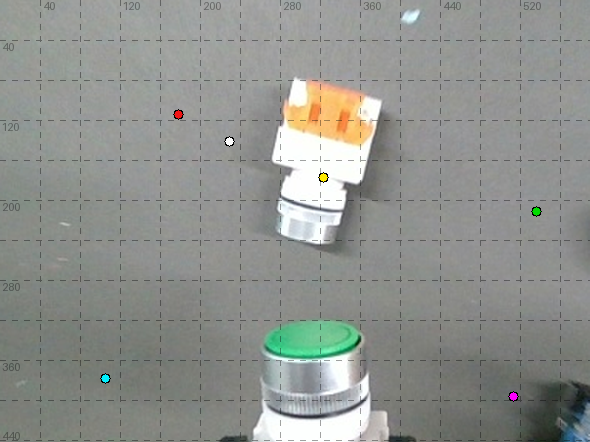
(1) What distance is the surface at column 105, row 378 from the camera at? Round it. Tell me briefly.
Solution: It's roughly 30 cm from the lens.
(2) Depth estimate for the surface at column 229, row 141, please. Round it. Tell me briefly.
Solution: Approximately 28 cm.
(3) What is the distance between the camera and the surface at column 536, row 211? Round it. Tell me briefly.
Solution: It's 26 cm away.
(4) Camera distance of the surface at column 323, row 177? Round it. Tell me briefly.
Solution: I'd say 25 cm.
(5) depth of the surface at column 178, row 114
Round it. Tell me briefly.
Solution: I'd estimate 28 cm.
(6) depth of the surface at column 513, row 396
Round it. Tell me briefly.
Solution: 27 cm or so.
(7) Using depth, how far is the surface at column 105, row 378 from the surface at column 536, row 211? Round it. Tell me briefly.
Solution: The distance is about 22 cm.
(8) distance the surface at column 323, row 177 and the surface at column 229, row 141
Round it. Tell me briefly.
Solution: The distance is about 5 cm.
